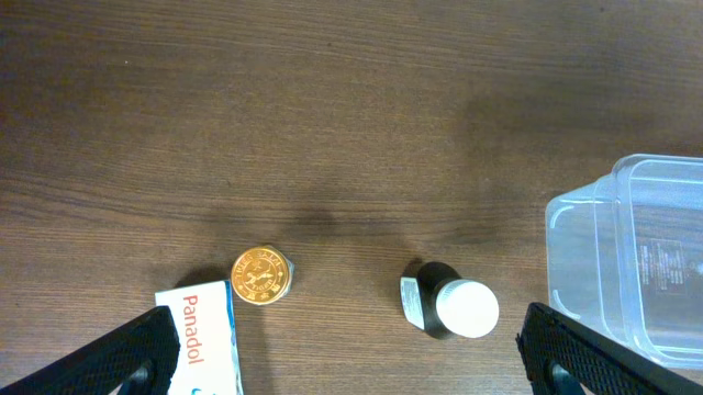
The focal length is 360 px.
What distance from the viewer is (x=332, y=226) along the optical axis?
307 mm

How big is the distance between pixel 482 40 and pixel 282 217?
0.874 ft

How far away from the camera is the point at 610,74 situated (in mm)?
363

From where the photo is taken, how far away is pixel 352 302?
11.64 inches

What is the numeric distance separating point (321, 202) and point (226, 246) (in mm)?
87

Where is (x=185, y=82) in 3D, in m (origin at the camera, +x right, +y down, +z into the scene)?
(-0.153, -0.106, 0.324)

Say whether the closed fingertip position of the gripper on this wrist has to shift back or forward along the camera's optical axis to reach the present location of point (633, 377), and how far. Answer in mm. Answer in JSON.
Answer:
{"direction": "back", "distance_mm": 36}

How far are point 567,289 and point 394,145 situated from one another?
0.19m

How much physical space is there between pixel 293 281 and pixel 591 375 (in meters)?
0.25

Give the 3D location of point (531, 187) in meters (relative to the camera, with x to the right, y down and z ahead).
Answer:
(0.166, -0.010, 0.330)

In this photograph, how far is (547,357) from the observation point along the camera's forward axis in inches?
3.29

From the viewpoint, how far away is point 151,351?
0.274 ft

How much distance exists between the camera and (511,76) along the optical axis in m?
0.35

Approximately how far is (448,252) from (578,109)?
200 millimetres

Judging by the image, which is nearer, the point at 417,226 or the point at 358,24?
the point at 417,226

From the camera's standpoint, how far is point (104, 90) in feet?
1.04

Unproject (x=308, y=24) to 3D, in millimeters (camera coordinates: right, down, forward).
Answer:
(-44, -170, 347)

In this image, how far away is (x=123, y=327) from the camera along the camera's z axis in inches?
3.12

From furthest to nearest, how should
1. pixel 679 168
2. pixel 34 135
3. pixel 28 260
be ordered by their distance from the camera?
1. pixel 34 135
2. pixel 28 260
3. pixel 679 168

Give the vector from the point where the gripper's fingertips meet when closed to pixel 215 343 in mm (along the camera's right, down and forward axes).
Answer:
(-97, 70, 158)

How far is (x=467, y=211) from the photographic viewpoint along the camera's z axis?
1.050 ft

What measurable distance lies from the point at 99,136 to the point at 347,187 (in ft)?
0.72

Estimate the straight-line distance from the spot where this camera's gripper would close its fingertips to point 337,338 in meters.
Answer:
0.21

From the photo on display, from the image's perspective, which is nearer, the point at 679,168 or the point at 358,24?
the point at 679,168

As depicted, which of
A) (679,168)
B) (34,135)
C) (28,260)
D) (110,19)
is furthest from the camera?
(110,19)

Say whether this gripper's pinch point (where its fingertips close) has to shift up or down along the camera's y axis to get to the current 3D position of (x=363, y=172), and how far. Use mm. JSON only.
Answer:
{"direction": "up", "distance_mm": 56}

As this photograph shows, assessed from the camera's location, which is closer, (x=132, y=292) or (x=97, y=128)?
(x=132, y=292)
